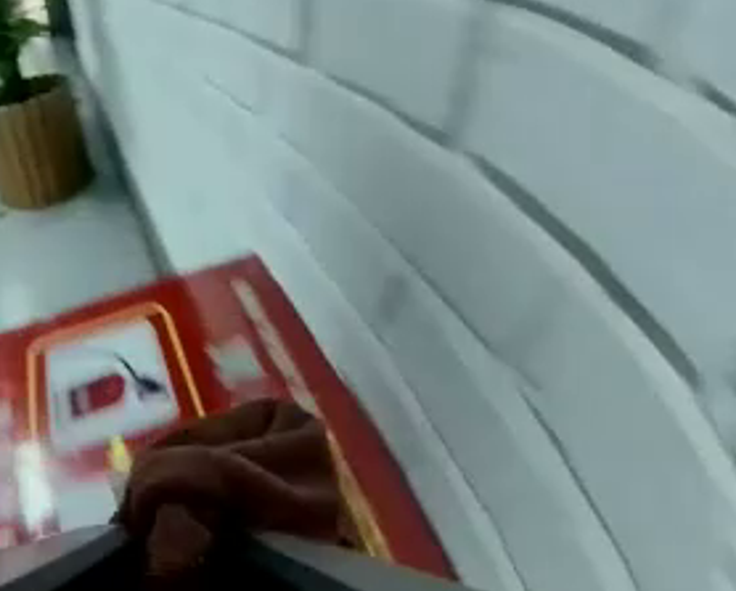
the bunched brown cloth distance from viewpoint (cm): 9
red fire extinguisher box pixel: (67,393)
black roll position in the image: Black roll not found
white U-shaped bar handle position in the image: Not in this picture
